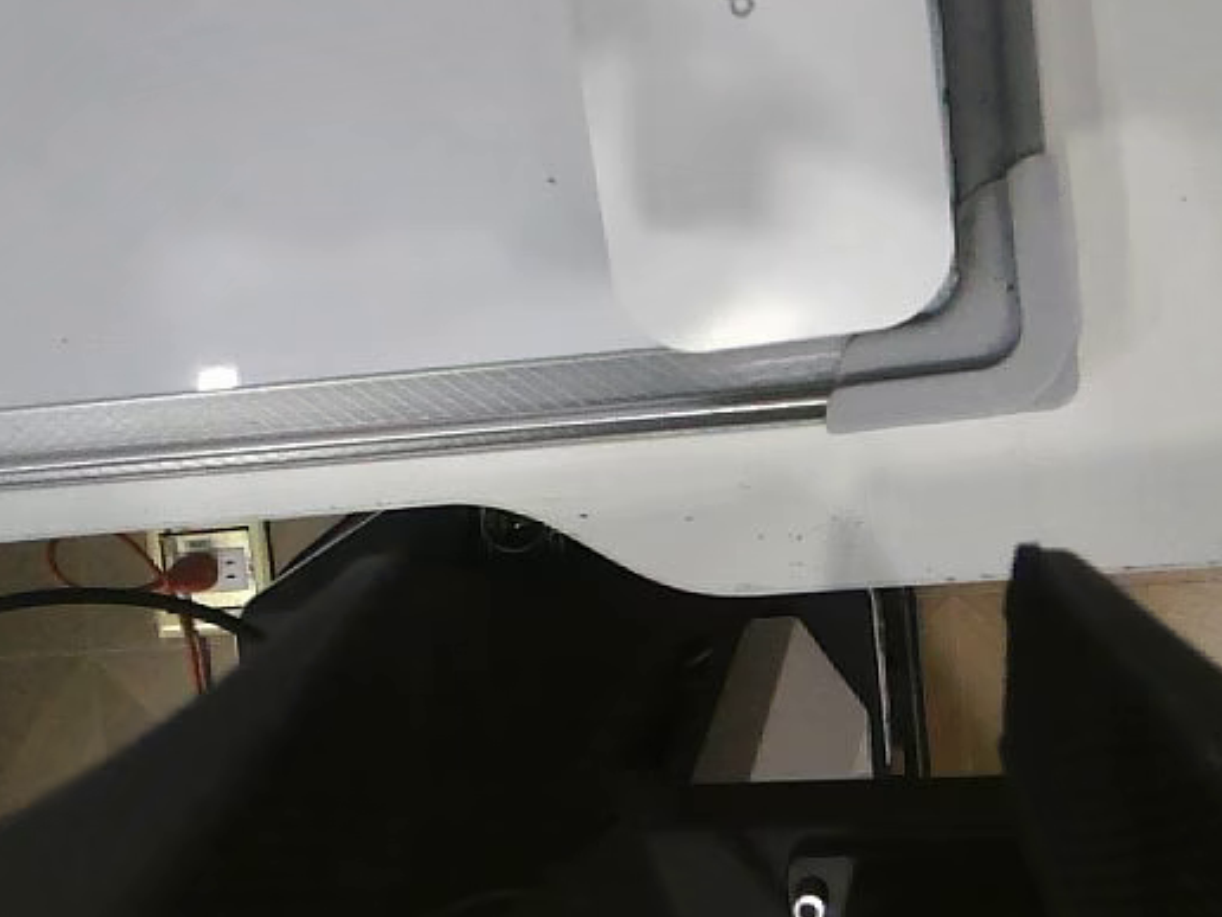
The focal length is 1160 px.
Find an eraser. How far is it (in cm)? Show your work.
Location: (749, 98)
Opposite edges: (587, 112), (939, 66)
Size in the image = √((939 - 587)² + (112 - 66)²) = 355 px
Real size ≈ 6.1 cm
Depth = focal length · real size / size in the image = 1160 · 6.1 / 355 = 19.9 cm
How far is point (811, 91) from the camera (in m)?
0.198
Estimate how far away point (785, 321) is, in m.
0.206
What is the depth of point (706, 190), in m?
0.204
